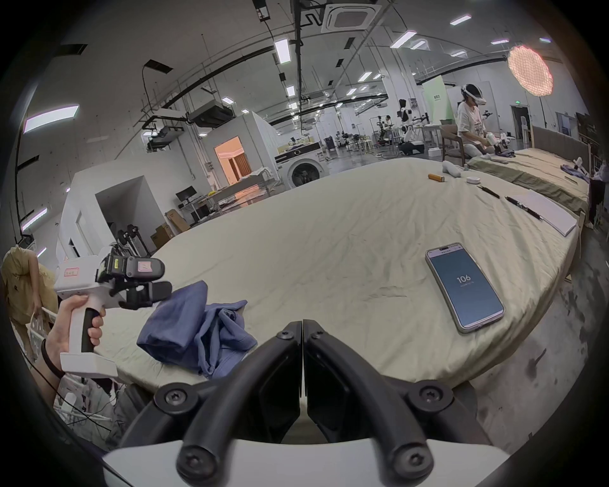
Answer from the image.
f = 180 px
So how far away from us is the spot at (x=202, y=327) in this picture? Roughly is fine.
Answer: 22 cm
distance camera the spot at (x=443, y=279)
Roughly is fine.
Answer: 20 cm
How far does the camera sit from the spot at (x=444, y=204)? Roughly is fine.
Answer: 36 cm
Distance from camera to the spot at (x=294, y=122): does it exceed 500 cm? (yes/no)
Answer: yes
how far the spot at (x=261, y=209) from the spot at (x=202, y=327)
Roughly is fine.
Answer: 78 cm
Which of the spot at (x=261, y=209) and the spot at (x=244, y=89) is at the greater distance from the camera?
Answer: the spot at (x=244, y=89)
